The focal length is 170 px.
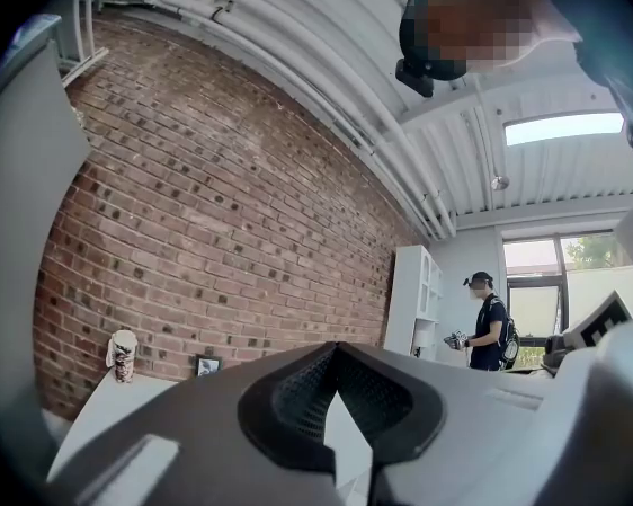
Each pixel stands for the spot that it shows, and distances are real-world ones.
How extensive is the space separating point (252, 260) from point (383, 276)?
3.653ft

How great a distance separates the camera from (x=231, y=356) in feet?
2.120

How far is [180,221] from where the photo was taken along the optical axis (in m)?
0.592

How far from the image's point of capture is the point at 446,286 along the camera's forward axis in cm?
196.1

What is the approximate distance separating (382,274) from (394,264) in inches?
10.32

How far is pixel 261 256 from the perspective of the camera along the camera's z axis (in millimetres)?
796

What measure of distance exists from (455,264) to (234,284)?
2.633 m

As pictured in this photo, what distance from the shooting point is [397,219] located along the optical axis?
1701 millimetres

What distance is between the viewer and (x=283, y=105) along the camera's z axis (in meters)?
0.925

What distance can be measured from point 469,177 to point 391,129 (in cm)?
127.8

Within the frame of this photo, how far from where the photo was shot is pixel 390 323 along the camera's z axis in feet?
4.214

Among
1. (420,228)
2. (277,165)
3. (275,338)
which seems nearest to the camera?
(275,338)

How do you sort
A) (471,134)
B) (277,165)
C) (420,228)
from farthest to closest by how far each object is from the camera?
1. (420,228)
2. (471,134)
3. (277,165)

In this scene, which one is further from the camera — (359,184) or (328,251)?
(359,184)

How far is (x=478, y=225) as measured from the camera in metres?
1.780

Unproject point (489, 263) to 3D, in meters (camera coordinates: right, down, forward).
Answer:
(2.262, 0.108, 1.602)

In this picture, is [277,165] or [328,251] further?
[328,251]

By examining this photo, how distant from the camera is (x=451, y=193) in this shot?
173.0cm

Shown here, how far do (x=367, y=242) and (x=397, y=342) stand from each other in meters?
0.846

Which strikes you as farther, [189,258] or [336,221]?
[336,221]

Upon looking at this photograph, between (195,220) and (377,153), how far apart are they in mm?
1393

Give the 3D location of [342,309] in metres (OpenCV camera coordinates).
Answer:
(0.172, 0.375, 1.085)

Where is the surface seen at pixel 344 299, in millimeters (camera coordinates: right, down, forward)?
(182, 309, 1102)
